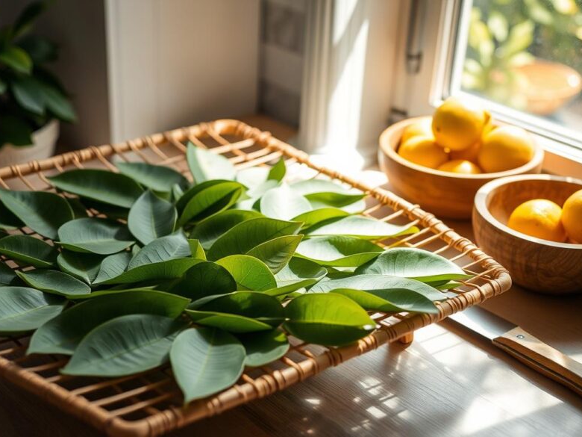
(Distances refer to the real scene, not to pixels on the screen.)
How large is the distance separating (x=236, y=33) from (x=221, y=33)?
0.04 meters

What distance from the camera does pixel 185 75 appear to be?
4.71 ft

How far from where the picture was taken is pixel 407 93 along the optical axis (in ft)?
4.62

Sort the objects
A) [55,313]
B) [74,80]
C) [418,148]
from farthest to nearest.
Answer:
[74,80] > [418,148] > [55,313]

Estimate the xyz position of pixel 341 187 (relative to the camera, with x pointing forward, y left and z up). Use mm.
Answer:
(1100, -67, 40)

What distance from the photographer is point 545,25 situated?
1.22 meters

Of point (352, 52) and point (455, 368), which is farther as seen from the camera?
point (352, 52)

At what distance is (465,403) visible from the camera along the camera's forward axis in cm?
87

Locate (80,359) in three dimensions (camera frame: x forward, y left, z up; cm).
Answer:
(72, 18, -12)

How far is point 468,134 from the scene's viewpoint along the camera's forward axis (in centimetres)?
115

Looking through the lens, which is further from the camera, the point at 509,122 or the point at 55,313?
the point at 509,122

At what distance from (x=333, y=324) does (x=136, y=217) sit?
0.32 m

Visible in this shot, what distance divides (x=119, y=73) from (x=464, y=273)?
27.7 inches

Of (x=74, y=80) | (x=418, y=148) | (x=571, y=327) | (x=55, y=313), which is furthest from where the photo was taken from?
(x=74, y=80)

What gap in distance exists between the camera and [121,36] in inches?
51.5

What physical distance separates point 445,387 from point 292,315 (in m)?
0.21

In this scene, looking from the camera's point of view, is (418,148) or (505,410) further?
(418,148)

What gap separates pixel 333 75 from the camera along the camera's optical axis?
1326 mm

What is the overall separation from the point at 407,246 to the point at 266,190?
205 mm

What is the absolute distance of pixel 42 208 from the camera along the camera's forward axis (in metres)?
1.00

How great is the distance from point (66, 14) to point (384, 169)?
592 mm

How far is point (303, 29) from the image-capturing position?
1438mm

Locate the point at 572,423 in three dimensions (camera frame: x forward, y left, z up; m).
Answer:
(0.85, -0.28, -0.21)
